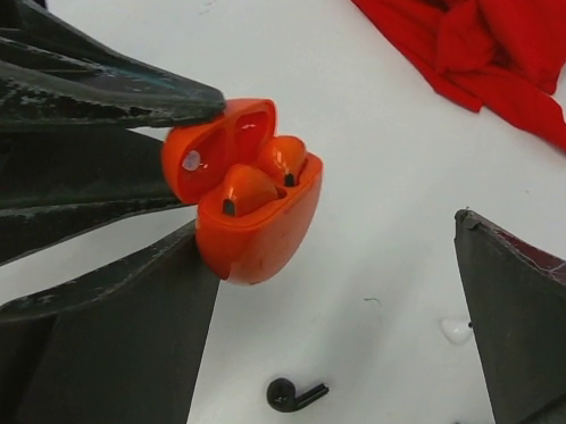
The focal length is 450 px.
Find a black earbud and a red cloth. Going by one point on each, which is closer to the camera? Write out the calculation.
Black earbud: pixel (283, 399), depth ≈ 22.3 cm
Red cloth: pixel (488, 22), depth ≈ 37.3 cm
Comparison: 22.3 < 37.3
Closer to the camera: black earbud
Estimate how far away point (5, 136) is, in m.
0.13
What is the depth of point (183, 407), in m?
0.11
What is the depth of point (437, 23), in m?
0.39
